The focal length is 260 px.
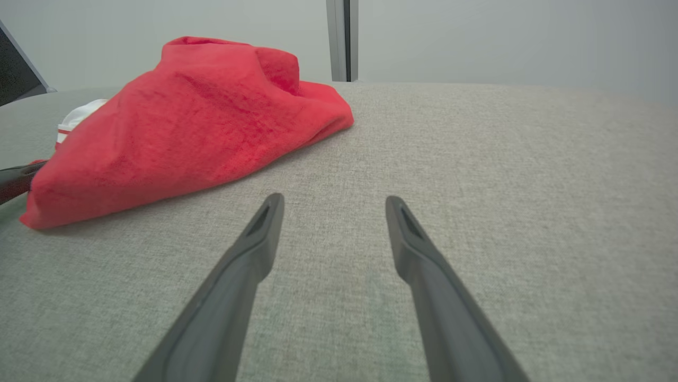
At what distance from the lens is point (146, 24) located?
2.014 feet

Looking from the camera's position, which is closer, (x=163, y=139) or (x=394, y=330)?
(x=394, y=330)

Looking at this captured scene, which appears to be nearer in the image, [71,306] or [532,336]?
[532,336]

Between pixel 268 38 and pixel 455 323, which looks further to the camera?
pixel 268 38

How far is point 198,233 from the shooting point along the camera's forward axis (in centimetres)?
15.9

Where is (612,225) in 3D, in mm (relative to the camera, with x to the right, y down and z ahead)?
(166, 23, 149)

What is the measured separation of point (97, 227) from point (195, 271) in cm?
8.9

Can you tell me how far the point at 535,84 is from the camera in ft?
1.829

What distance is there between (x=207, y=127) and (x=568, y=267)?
0.228m

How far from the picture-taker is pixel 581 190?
0.170m

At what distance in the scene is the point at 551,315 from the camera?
0.382ft

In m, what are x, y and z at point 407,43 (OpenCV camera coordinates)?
(0.153, -0.315, 0.565)

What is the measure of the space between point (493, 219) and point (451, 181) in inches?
1.48

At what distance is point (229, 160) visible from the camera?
0.181m

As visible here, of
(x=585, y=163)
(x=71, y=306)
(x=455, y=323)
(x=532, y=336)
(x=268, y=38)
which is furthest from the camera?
(x=268, y=38)

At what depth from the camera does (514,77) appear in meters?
0.563

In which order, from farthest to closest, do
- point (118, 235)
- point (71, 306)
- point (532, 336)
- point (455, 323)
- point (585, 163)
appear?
1. point (585, 163)
2. point (118, 235)
3. point (71, 306)
4. point (532, 336)
5. point (455, 323)

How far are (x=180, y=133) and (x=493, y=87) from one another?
0.339m

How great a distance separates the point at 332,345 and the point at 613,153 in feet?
0.853

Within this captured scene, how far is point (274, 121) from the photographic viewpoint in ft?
0.611

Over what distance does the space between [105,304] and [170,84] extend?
134mm

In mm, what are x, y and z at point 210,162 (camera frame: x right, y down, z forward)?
(-85, -17, 173)

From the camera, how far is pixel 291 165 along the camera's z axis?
201 millimetres
